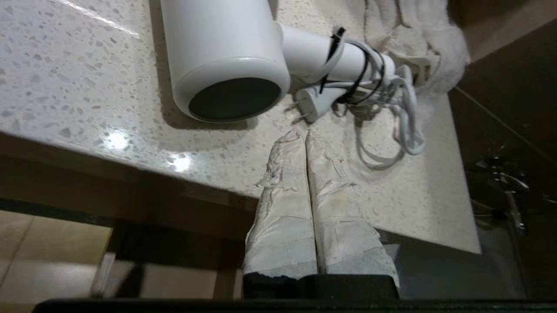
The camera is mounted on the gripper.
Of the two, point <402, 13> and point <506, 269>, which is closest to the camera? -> Point <402, 13> is in front.
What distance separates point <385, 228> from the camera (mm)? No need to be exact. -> Close to 260 mm.
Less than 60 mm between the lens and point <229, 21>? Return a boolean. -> false
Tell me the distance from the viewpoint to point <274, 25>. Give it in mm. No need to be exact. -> Roughly 168 mm from the viewpoint.
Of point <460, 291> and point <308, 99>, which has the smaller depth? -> Point <308, 99> is nearer the lens.
